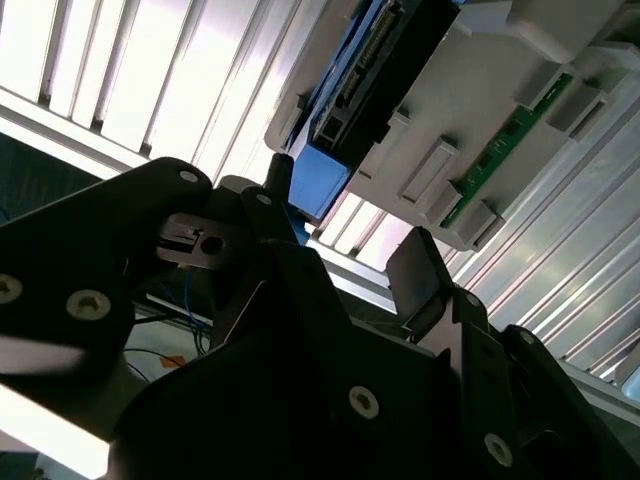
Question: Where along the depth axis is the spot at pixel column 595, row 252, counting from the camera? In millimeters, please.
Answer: 364 mm

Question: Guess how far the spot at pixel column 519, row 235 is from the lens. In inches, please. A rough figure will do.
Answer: 14 in

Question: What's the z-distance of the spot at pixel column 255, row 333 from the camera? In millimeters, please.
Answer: 78 mm

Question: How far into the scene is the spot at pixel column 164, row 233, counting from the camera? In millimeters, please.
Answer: 96 mm

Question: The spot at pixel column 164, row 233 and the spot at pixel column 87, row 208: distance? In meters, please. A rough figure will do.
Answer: 0.02 m

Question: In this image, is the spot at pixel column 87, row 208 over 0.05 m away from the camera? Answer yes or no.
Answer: Yes

